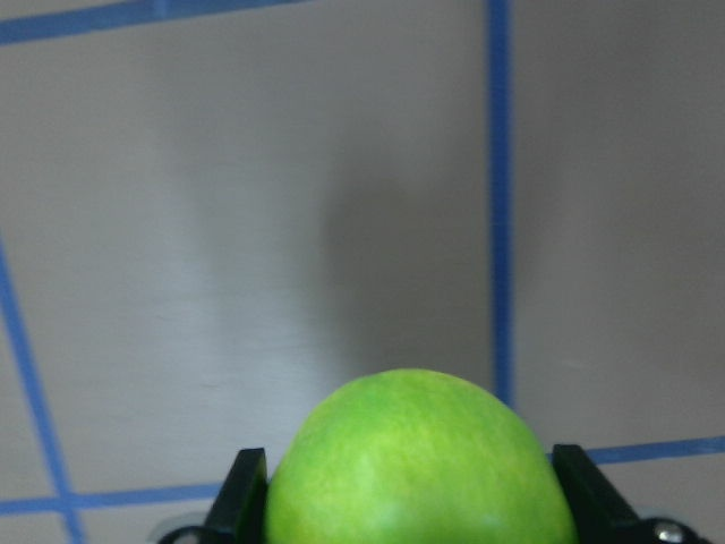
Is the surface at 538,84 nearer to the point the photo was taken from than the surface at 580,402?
Yes.
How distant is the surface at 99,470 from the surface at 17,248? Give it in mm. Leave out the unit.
125
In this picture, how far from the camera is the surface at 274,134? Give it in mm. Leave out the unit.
235
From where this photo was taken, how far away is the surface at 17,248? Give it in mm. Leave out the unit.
250
